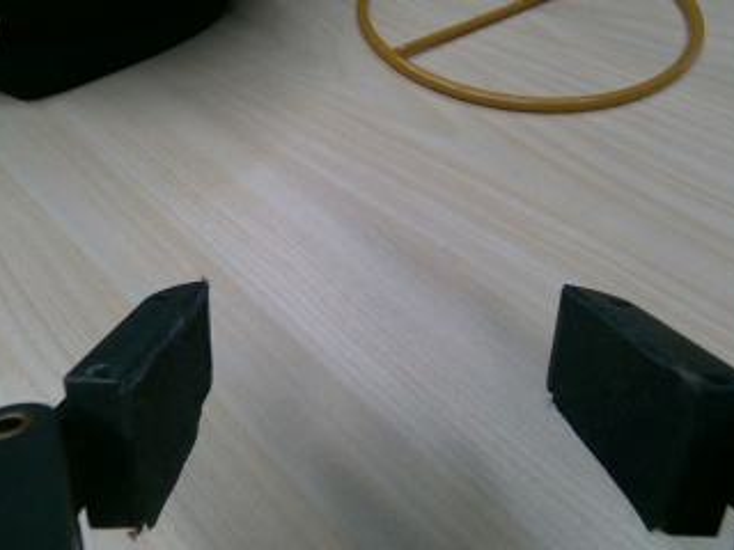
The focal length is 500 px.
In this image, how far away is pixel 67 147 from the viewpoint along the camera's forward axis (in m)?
0.193

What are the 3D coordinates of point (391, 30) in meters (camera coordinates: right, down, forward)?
(0.011, -0.117, 0.240)

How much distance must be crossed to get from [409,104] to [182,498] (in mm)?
167

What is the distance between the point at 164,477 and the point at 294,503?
5.8cm

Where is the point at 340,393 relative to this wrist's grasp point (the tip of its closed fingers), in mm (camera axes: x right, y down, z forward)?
(-8, 26, 26)

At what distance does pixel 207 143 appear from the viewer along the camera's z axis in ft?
0.639

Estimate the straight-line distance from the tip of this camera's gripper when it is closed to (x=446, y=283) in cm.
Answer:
5.3

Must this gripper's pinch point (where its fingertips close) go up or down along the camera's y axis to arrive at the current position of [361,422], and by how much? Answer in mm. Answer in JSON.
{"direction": "down", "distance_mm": 33}

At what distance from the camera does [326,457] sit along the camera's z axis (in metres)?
0.128

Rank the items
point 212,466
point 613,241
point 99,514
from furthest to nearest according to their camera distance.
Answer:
point 613,241 → point 212,466 → point 99,514

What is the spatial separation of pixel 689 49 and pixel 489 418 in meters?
0.199

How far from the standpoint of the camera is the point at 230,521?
0.390ft

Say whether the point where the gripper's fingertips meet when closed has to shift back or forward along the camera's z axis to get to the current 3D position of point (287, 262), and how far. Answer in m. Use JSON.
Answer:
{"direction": "forward", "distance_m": 0.050}

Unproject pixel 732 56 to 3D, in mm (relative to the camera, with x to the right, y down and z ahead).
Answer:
(160, -96, 229)

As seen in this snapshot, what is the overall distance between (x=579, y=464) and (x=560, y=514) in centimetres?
1.4

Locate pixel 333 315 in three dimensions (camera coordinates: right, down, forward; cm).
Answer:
(-1.0, 1.2, 15.2)

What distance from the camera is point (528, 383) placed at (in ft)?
0.463

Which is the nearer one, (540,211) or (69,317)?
(69,317)

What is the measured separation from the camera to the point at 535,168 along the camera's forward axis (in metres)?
0.189

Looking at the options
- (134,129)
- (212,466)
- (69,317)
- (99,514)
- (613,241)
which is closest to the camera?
(99,514)

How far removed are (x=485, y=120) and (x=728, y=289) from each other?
0.102 meters

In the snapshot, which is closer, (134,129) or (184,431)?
(184,431)

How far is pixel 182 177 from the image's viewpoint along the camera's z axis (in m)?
0.184

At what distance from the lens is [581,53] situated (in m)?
0.230

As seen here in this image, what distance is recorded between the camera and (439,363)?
144 millimetres

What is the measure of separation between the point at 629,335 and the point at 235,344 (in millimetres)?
104

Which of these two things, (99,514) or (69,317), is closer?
(99,514)
